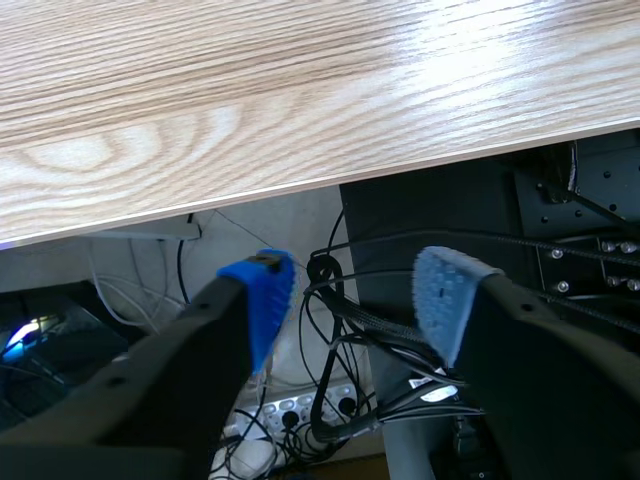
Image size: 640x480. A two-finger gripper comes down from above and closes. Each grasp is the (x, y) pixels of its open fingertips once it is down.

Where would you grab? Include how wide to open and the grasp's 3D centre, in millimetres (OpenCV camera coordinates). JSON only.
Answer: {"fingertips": [[488, 255], [494, 218]], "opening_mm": 27, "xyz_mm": [121, -8, 281]}

